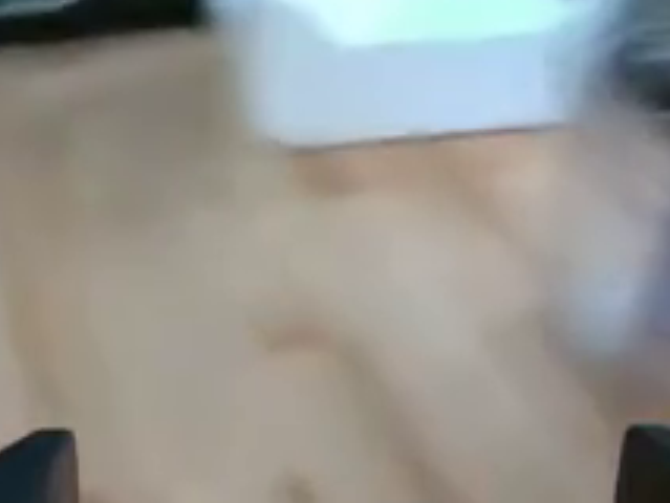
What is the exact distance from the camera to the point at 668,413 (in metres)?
0.37

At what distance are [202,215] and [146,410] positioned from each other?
0.413 feet

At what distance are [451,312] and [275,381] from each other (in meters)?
0.08

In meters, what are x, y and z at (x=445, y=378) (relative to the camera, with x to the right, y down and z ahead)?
(0.040, 0.048, 0.382)

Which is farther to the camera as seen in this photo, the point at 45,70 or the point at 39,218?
the point at 45,70

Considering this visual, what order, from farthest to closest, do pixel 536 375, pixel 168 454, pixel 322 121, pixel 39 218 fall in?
pixel 322 121 > pixel 39 218 > pixel 536 375 > pixel 168 454

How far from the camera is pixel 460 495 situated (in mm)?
336

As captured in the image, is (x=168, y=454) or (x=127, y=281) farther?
(x=127, y=281)

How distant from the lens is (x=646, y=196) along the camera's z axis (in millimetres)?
499

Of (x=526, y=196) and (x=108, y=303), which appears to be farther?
(x=526, y=196)

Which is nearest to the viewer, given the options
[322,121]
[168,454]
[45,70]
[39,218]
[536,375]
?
[168,454]

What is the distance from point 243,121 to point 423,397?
21.3 cm

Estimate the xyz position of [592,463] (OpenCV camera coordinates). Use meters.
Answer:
(0.088, 0.073, 0.351)

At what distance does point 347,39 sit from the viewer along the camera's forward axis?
48.2 centimetres

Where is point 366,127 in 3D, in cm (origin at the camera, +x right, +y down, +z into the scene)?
(1.4, -6.1, 51.3)

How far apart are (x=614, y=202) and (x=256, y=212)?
0.17 meters

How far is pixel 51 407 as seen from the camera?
0.35 metres

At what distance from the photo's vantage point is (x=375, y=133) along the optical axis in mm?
518

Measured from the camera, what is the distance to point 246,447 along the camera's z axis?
1.133 feet

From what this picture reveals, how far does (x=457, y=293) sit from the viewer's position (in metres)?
0.42

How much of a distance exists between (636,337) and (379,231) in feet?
0.39

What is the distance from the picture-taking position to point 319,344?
1.285 ft
